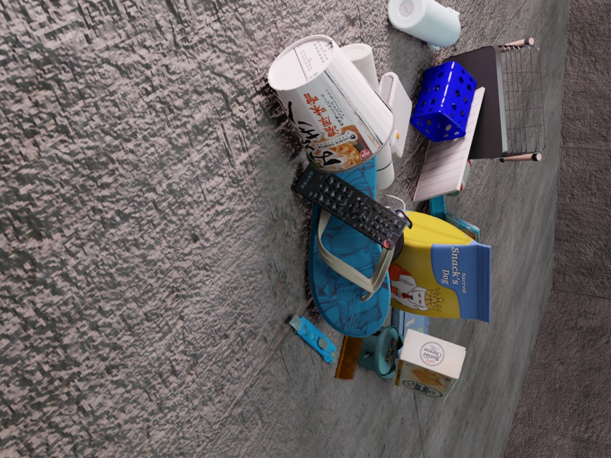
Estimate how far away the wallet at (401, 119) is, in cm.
93.9
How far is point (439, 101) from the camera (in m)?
1.04
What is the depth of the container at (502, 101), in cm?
116.5
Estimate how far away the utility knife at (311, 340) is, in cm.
84.5
